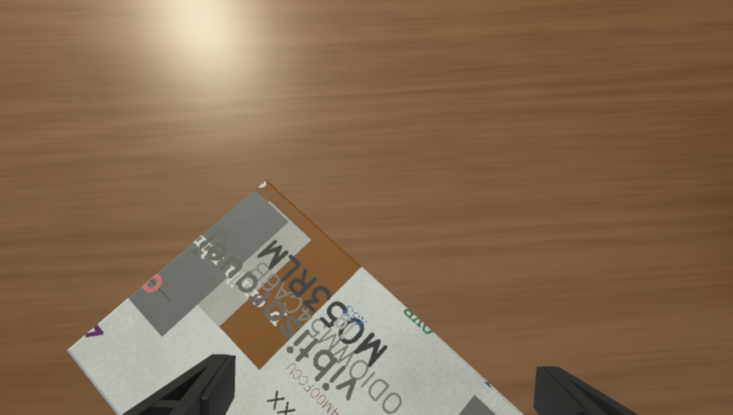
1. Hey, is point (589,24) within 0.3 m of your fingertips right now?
Yep.
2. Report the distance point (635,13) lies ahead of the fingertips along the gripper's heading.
0.120 m.
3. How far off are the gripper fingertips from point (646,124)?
0.162 m.
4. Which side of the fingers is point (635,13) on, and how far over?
Right: 0.126 m.
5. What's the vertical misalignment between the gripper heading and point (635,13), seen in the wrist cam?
Up: 0.125 m.
